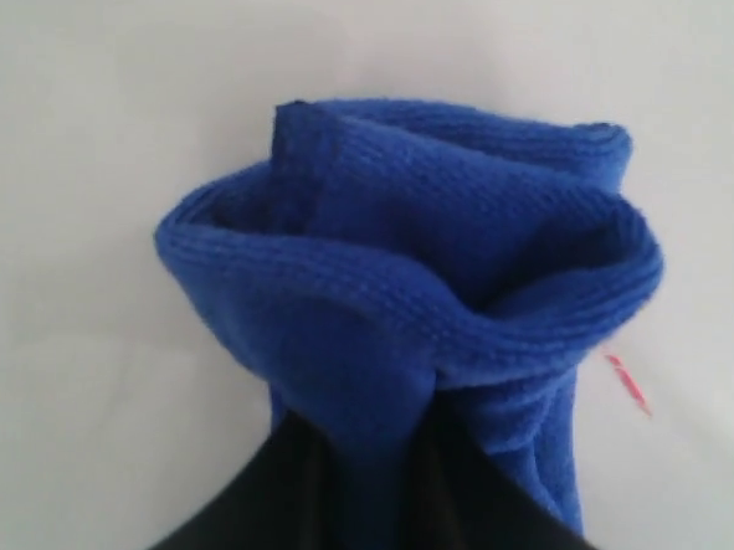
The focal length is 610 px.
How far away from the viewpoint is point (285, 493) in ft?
0.26

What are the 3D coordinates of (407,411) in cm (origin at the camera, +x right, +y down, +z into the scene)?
(0.6, 2.0, 8.8)

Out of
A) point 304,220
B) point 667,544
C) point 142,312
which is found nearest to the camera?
point 304,220

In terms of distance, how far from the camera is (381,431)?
0.286 ft

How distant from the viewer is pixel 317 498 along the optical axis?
79 millimetres

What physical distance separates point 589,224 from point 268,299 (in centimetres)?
5.2

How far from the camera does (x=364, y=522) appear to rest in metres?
0.09

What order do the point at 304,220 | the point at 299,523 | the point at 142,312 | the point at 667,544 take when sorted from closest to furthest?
the point at 299,523
the point at 304,220
the point at 142,312
the point at 667,544

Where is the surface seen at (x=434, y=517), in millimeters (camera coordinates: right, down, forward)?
(9, 31, 79)

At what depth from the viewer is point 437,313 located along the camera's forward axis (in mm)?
86

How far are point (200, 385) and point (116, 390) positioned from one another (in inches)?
0.66

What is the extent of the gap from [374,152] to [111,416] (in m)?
0.08

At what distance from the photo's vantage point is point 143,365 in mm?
127

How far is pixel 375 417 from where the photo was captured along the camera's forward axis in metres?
0.09

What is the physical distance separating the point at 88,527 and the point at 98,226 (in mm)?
68

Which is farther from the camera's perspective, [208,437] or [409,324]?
[208,437]

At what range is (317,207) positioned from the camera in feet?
0.31

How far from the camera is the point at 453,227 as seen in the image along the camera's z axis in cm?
9.6

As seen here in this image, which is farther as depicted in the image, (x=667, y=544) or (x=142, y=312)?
(x=667, y=544)

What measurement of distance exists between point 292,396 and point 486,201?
42mm

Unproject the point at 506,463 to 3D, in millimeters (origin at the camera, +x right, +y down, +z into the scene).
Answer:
(26, 35, 116)

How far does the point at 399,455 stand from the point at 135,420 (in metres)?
0.07
